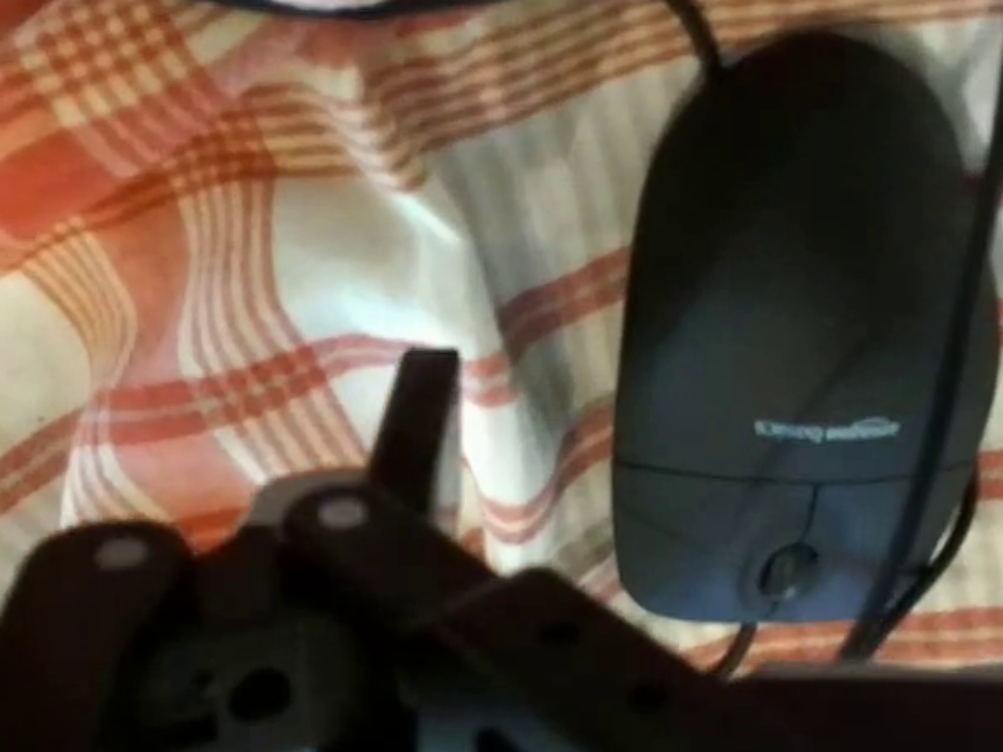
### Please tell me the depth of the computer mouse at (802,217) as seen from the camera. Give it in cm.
17.8 centimeters from the camera.

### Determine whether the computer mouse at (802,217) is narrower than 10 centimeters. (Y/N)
Y

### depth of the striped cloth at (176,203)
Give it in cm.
Its depth is about 19.6 centimeters.

